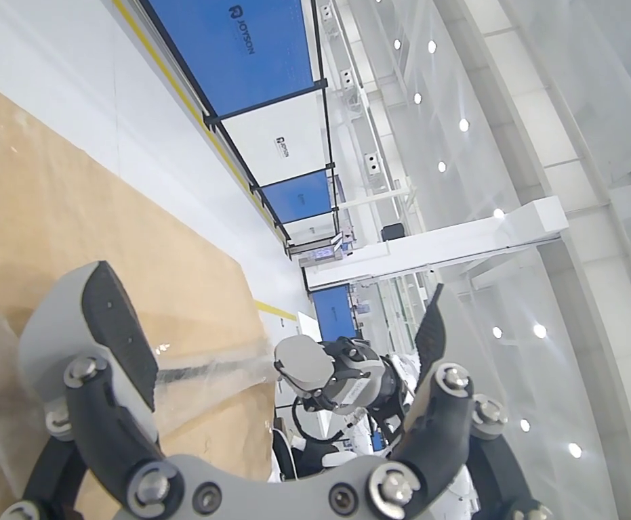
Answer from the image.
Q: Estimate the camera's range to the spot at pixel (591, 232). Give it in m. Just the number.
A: 5.406
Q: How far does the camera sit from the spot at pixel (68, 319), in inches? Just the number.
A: 2.7
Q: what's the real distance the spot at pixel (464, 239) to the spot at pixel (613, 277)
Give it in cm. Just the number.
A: 242.7
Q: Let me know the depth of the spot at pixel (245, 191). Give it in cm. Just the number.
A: 417.7
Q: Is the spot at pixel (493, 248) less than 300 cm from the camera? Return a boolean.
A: False
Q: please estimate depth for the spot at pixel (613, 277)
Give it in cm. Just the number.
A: 521.4
